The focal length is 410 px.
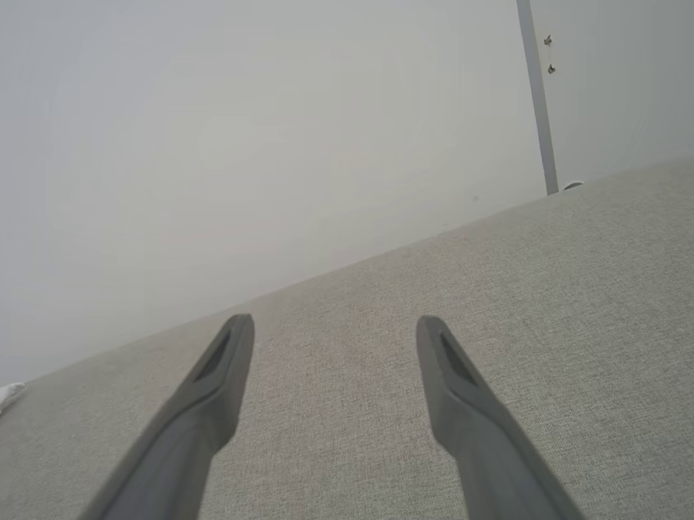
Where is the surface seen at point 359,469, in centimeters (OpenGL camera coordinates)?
(0.6, -11.7, -23.2)

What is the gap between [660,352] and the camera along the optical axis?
22.9 cm

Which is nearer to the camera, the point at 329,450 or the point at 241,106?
the point at 329,450

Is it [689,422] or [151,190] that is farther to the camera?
[151,190]

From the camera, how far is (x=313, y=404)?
0.931 feet

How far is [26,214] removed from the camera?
0.58 meters

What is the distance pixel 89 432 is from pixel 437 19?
58.6cm

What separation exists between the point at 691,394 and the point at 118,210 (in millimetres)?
648

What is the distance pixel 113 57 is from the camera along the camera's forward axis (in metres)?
0.50

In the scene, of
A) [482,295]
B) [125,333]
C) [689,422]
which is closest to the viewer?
[689,422]

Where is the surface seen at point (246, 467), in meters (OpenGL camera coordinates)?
(-0.064, -0.132, -0.260)

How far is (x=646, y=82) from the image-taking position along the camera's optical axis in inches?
22.87

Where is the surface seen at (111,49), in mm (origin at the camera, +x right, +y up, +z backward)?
(-298, 266, -500)

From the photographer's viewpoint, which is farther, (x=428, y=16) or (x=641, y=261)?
(x=428, y=16)

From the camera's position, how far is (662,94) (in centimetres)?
58.8

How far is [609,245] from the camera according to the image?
0.32 meters

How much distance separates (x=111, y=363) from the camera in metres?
0.48

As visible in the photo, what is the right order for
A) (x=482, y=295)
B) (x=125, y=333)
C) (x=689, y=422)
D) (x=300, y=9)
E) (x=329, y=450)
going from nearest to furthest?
(x=689, y=422)
(x=329, y=450)
(x=482, y=295)
(x=300, y=9)
(x=125, y=333)

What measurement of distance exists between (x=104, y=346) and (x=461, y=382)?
2.487ft

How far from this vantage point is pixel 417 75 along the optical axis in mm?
535

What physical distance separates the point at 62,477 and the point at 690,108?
34.00 inches

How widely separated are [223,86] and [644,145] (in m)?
0.61

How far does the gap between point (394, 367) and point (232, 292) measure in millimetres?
428
